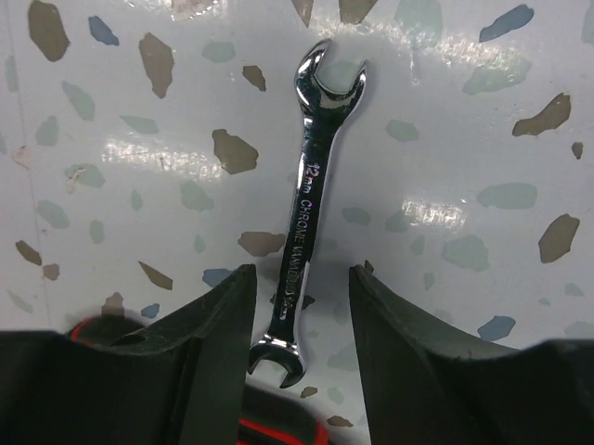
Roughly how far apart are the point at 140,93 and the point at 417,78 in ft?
0.326

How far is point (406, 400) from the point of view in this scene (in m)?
0.069

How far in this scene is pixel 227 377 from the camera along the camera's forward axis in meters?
0.099

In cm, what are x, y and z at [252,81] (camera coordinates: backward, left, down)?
(-12.8, 1.8, -5.2)

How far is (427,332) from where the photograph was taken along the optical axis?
7.9cm

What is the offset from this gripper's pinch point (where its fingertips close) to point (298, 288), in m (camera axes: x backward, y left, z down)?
(-0.004, 0.001, 0.007)

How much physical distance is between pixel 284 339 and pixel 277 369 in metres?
0.024

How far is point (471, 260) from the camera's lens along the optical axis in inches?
5.74

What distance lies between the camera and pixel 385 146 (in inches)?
5.21

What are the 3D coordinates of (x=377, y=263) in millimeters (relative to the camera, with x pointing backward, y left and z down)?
(-151, -30, 15)

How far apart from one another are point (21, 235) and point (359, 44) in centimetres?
16.6

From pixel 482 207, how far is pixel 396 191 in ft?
0.107

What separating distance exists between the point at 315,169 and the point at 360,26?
0.049 metres

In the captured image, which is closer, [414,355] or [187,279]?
[414,355]

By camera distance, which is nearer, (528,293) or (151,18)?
(151,18)

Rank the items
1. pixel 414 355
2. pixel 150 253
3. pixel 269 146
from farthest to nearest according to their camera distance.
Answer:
pixel 150 253, pixel 269 146, pixel 414 355

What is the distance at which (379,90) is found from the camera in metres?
0.125

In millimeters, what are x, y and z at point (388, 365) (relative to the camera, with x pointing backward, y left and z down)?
(-83, -19, 31)

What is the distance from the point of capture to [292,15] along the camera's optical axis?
0.391ft

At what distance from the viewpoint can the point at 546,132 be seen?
125mm

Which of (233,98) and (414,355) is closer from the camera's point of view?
(414,355)

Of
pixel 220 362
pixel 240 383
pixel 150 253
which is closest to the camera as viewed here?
pixel 220 362

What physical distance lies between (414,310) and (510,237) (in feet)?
0.230

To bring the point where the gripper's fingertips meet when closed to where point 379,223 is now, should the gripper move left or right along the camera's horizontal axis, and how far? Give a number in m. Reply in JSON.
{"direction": "right", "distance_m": 0.031}

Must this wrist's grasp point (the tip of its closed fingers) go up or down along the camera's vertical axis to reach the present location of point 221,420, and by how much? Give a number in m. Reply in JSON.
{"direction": "down", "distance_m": 0.030}

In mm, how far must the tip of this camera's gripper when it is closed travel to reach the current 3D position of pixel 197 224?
47

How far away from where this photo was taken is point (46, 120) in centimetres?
14.2
